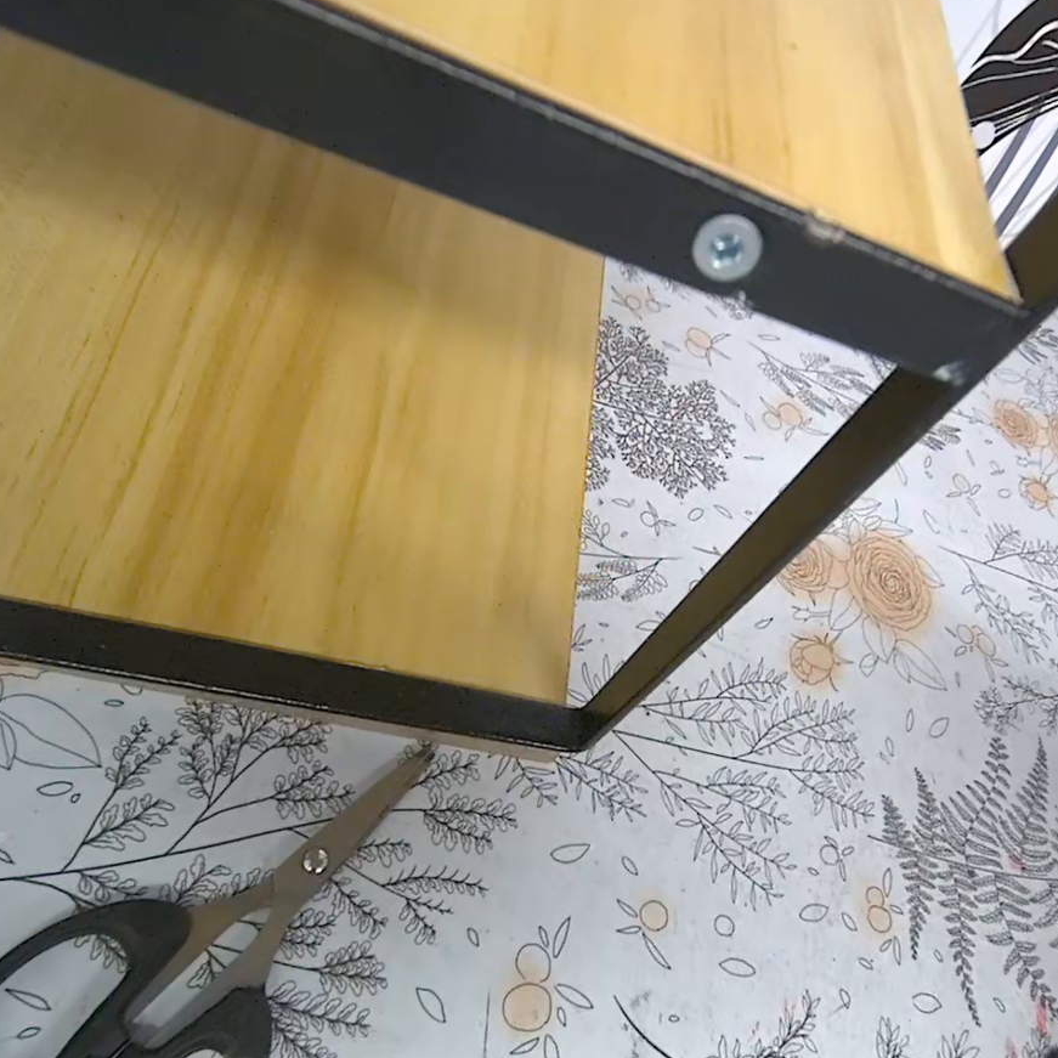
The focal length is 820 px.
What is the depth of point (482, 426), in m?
0.261
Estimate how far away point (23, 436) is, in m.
0.204
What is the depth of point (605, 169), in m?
0.082
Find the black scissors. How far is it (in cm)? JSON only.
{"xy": [163, 934], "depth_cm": 18.1}
